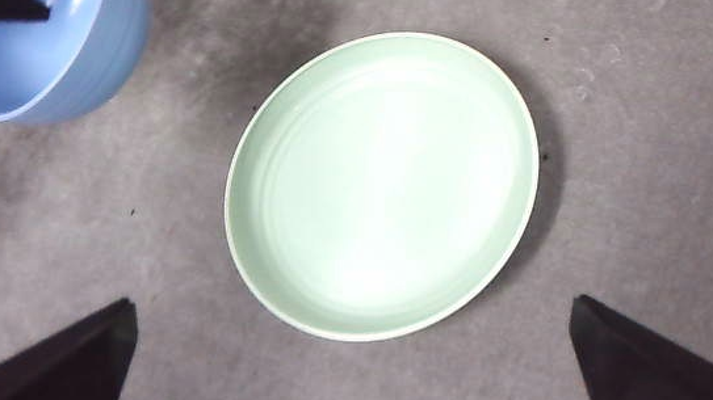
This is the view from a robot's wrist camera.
Input: how far left or right do the fingers have to go to be in line with the green plate located at column 382, row 182
Round it.
Output: 2 centimetres right.
Input: How far in the gripper's pointing direction does the blue bowl located at column 25, row 71 lie beyond the fingertips?
(A) 122 centimetres (B) 57 centimetres (C) 27 centimetres (D) 13 centimetres
Output: C
Input: How far ahead of the fingertips is the green plate located at column 382, row 182, measured along the gripper's pointing direction?
(A) 14 centimetres (B) 24 centimetres
Output: B
Input: hmm, the blue bowl located at column 25, row 71... left of my hand or right?
(A) right (B) left
Output: B
